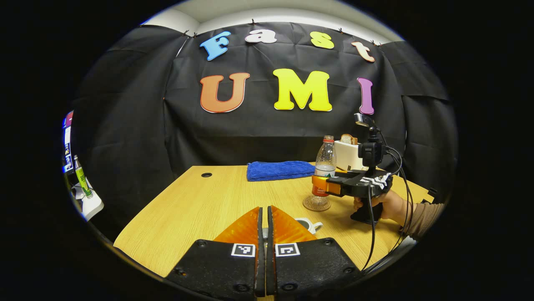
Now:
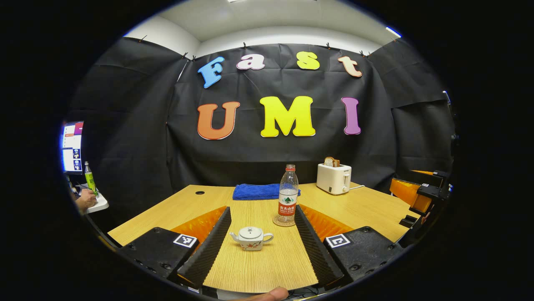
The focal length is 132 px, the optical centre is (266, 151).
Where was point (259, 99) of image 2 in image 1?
[272, 70]
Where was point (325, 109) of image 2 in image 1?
[341, 87]
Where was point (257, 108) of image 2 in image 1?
[270, 79]
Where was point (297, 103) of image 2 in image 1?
[313, 77]
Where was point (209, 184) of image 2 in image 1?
[215, 163]
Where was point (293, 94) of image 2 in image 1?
[309, 68]
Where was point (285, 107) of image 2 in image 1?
[301, 80]
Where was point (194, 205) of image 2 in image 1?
[203, 191]
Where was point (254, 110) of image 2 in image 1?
[267, 81]
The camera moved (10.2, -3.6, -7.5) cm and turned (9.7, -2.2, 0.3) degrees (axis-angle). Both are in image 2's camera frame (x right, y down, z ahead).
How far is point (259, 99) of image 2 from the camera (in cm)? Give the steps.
In image 1: (272, 70)
Lens distortion: too large to triangulate
Estimated depth: about 77.8 cm
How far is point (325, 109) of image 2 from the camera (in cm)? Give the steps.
In image 1: (341, 87)
Lens distortion: too large to triangulate
Estimated depth: about 73.6 cm
